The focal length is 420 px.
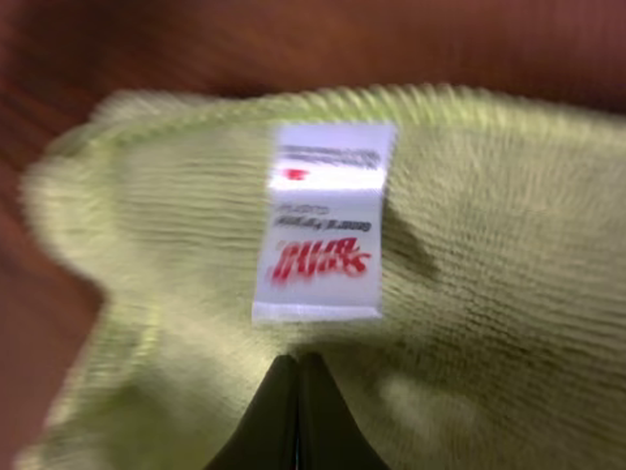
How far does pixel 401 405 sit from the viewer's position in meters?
0.106

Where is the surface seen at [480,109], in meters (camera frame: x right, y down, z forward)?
(0.040, -0.030, 0.104)

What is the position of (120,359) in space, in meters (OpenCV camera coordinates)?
(-0.062, 0.040, 0.133)

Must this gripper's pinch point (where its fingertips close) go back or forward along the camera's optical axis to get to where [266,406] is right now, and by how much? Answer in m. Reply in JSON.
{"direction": "back", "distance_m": 0.026}

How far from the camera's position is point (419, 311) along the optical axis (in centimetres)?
10.5

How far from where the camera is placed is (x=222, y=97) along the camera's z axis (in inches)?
5.40

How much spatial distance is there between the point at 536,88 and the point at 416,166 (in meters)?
0.036

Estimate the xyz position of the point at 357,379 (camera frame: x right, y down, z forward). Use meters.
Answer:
(0.011, 0.037, 0.108)

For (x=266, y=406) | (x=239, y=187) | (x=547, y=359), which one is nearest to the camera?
(x=266, y=406)

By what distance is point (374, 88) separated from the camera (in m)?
0.120

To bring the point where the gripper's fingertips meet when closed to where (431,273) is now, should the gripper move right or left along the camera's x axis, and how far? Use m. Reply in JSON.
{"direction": "right", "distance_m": 0.033}

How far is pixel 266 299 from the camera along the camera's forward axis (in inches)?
4.26

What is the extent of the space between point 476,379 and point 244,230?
0.069m

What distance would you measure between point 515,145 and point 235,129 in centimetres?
7.3

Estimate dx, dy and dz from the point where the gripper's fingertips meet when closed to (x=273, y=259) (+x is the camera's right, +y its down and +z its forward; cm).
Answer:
(-0.6, -2.8, 1.5)

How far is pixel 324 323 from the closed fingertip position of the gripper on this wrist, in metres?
0.020

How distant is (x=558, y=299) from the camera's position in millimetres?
98

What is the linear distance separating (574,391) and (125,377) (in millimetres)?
123

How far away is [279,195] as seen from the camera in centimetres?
11.4

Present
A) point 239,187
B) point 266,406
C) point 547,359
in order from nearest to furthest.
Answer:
point 266,406 < point 547,359 < point 239,187

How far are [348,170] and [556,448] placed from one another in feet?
0.261

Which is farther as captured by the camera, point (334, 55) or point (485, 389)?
point (334, 55)

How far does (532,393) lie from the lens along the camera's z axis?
0.098 meters

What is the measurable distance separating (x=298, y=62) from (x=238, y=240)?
0.058 m

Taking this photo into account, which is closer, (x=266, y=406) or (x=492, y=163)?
(x=266, y=406)

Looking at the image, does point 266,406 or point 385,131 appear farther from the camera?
point 385,131

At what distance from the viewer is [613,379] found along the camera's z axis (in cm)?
9.3
